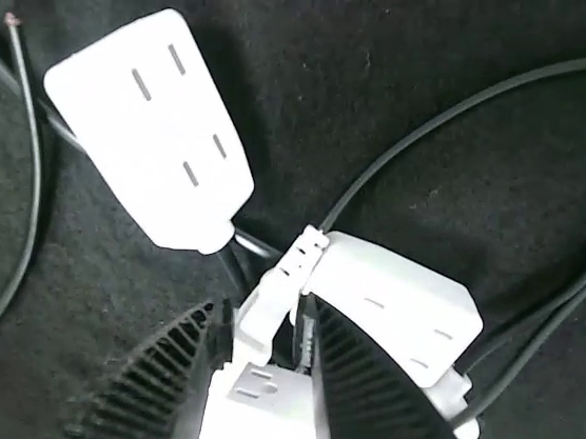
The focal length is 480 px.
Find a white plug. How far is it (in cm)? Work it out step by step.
Pixel: (138, 99)
Edge pixels: (103, 176), (224, 107)
Span in the image = sqrt((224 - 103)^2 + (176 - 107)^2) = 139 px
True span: about 3.3 cm
Depth = focal length * true span / span in the image = 480 * 3.3 / 139 = 11.4 cm
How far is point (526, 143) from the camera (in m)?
0.129
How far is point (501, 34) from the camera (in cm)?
11.6
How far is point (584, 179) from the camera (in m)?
0.133
